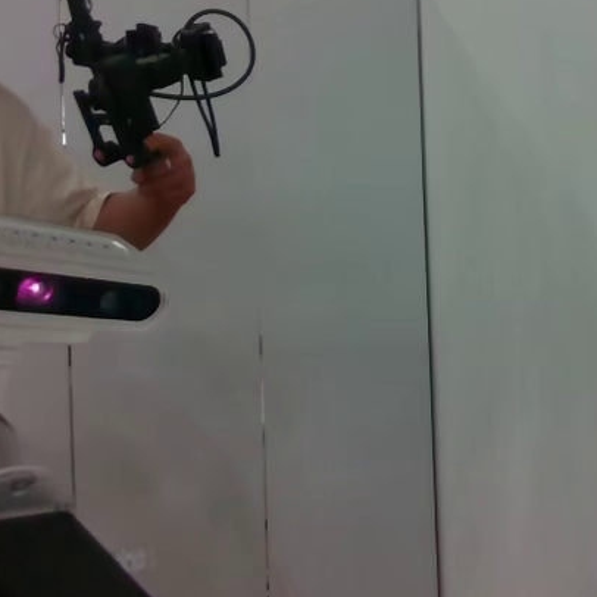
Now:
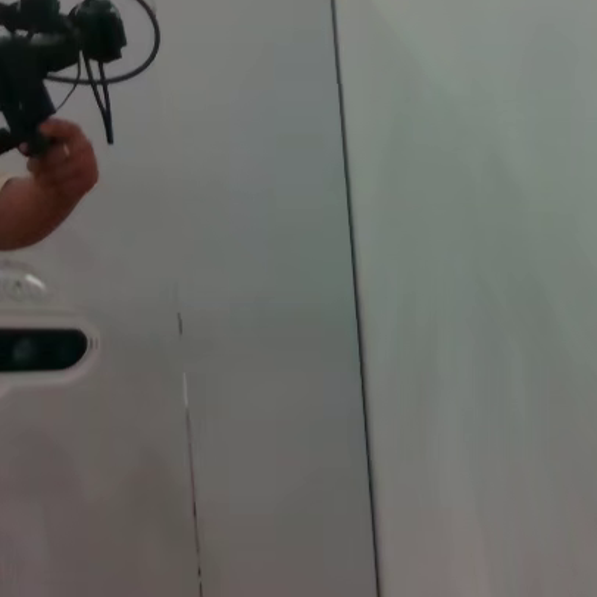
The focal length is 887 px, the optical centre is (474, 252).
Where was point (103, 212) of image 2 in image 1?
[194, 237]
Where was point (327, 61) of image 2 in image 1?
[409, 97]
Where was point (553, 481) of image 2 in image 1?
out of view
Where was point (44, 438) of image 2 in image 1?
[130, 450]
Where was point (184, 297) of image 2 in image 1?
[265, 320]
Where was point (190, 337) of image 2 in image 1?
[269, 359]
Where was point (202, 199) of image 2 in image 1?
[286, 227]
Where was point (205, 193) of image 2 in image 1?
[289, 221]
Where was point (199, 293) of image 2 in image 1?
[279, 317]
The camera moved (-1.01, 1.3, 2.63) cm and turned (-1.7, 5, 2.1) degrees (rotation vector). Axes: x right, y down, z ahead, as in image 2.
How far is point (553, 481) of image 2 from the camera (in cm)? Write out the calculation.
In image 1: out of view, so can't triangulate
Depth ≈ 108.9 cm
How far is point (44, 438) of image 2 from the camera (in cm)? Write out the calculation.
In image 1: (130, 450)
Lens distortion: too large to triangulate
Depth ≈ 137.7 cm
